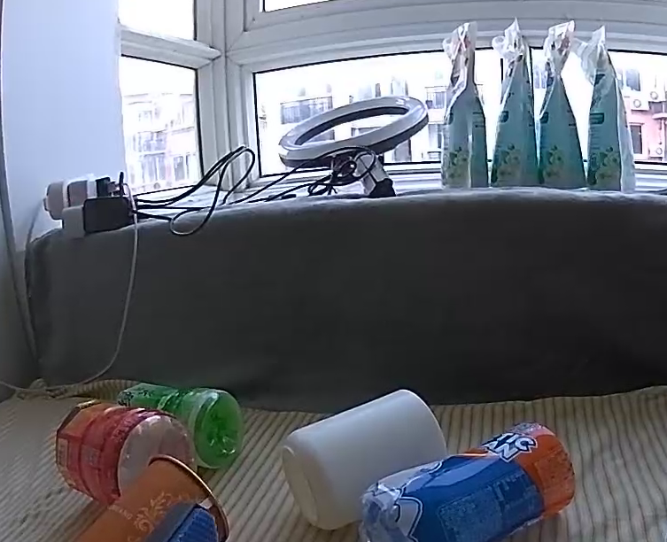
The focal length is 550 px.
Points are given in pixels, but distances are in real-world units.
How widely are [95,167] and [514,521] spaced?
858 mm

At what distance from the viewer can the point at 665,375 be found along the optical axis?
470 mm

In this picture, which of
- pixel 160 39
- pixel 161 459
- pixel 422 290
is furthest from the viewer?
pixel 160 39

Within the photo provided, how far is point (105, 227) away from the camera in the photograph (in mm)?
645

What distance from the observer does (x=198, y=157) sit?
4.435 ft

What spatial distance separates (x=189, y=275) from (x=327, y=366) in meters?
0.183

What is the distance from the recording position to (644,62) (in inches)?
42.47

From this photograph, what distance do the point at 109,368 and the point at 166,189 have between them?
67.5 cm

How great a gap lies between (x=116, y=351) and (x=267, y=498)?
344 mm

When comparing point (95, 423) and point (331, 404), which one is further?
point (331, 404)

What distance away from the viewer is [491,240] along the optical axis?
502 millimetres

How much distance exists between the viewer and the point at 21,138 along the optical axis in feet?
2.336

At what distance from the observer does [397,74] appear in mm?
1279

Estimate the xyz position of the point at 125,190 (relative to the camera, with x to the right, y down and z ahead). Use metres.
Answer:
(-0.268, -0.108, 0.662)

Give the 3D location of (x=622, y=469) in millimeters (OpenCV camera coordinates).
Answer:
(205, 140, 333)

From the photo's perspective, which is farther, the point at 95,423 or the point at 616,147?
the point at 616,147

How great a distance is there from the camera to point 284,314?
571mm

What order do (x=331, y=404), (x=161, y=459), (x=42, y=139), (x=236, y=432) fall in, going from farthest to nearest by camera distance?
(x=42, y=139) > (x=331, y=404) > (x=236, y=432) > (x=161, y=459)

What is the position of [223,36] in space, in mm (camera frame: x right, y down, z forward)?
(-300, -605, 1303)

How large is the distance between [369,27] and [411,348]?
939 mm

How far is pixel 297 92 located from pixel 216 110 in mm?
207

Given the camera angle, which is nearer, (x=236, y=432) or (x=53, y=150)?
(x=236, y=432)

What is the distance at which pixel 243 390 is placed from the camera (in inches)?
23.46
